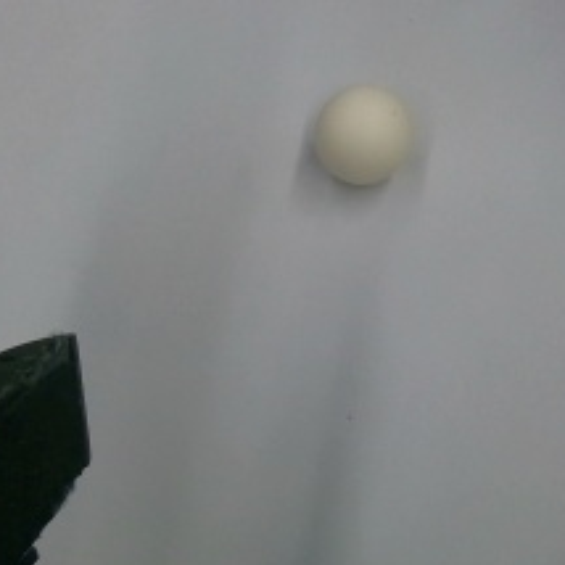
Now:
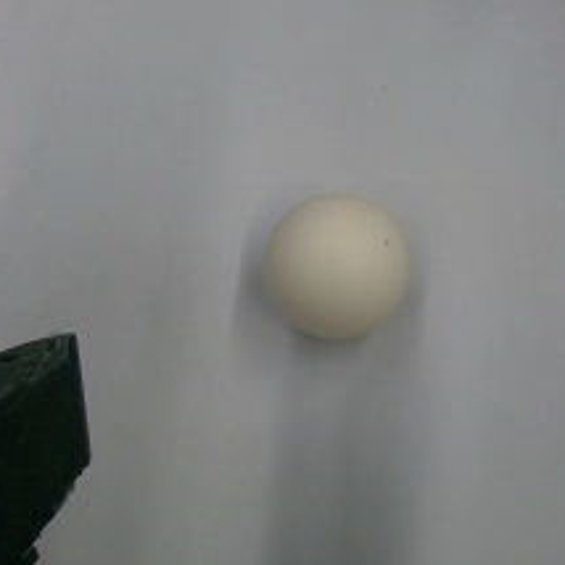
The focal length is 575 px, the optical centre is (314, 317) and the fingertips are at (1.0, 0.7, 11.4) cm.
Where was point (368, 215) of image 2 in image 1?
[381, 97]
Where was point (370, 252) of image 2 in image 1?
[383, 122]
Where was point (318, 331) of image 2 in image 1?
[348, 179]
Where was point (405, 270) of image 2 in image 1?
[409, 134]
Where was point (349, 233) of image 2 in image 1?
[369, 108]
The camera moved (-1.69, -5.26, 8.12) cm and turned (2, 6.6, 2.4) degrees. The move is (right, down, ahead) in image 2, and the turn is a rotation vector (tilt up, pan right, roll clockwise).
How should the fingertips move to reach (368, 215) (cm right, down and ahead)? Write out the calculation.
In image 1: (381, 97)
Lens distortion: small
Corrected for the turn = (381, 97) rotated by (-2, -6.6, -2.4) degrees = (305, 120)
Disparity in y = 120 - 215 = -95 px
Pixels from centre = 120 - 317 = -197 px
Depth = (focal length * move down - pixels from centre * move ahead) / disparity = (575 * (-5.26) - (-197) * 8.12) / (-95) = (-3024.5 - (-1599.64)) / (-95) = -1424.86 / (-95) = 15.0 cm
Right of the camera = (x - centre x) * depth / focal length = (368 - 314) * 15.0 / 575 = 1.4 cm
Down from the camera = (y - centre y) * depth / focal length = (215 - 317) * 15.0 / 575 = -2.7 cm
From the fingertips = (right, down, depth) - fingertips = (1.4, -2.7, 15.0) - (1.0, 0.7, 11.4) = (0.4, -3.4, 3.6) cm
Between the fingers? no
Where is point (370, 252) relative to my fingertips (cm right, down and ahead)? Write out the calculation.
In image 1: (383, 122)
Lens distortion: small
Corrected for the turn = (383, 122) rotated by (-2, -6.6, -2.4) degrees = (308, 144)
Disparity in y = 144 - 252 = -108 px
Pixels from centre = 144 - 317 = -173 px
Depth = (focal length * move down - pixels from centre * move ahead) / disparity = (575 * (-5.26) - (-173) * 8.12) / (-108) = (-3024.5 - (-1404.76)) / (-108) = -1619.74 / (-108) = 15.0 cm
Right of the camera = (x - centre x) * depth / focal length = (370 - 314) * 15.0 / 575 = 1.5 cm
Down from the camera = (y - centre y) * depth / focal length = (252 - 317) * 15.0 / 575 = -1.7 cm
From the fingertips = (right, down, depth) - fingertips = (1.5, -1.7, 15.0) - (1.0, 0.7, 11.4) = (0.5, -2.4, 3.6) cm
Between the fingers? no
